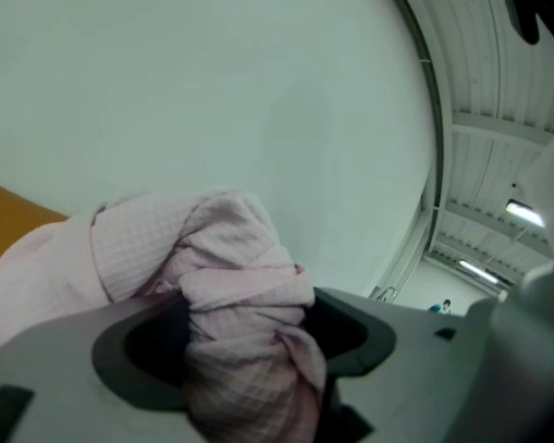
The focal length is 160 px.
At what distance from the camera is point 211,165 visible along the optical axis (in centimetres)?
30.7

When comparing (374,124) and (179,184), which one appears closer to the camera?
(179,184)

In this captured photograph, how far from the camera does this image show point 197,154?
0.282 metres

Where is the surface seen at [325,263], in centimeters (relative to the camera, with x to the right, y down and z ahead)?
(20.5, 17.7, 67.6)

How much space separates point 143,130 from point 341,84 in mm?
566

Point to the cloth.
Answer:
(230, 291)

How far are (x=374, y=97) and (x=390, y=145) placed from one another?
0.258 m

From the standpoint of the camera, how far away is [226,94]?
0.881ft

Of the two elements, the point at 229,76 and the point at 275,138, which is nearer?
the point at 229,76

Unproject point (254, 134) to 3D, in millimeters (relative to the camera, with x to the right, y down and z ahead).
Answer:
(-47, -194, 333)

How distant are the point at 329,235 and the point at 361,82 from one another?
1.937 ft

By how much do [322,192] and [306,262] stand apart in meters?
0.259

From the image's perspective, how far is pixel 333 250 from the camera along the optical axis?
0.675 m

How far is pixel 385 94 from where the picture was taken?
0.568 m

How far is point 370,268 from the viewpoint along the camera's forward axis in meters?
1.049

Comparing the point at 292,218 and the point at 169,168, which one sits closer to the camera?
the point at 169,168

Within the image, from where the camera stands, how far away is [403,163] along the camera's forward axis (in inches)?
33.65

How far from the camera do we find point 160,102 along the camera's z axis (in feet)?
0.682
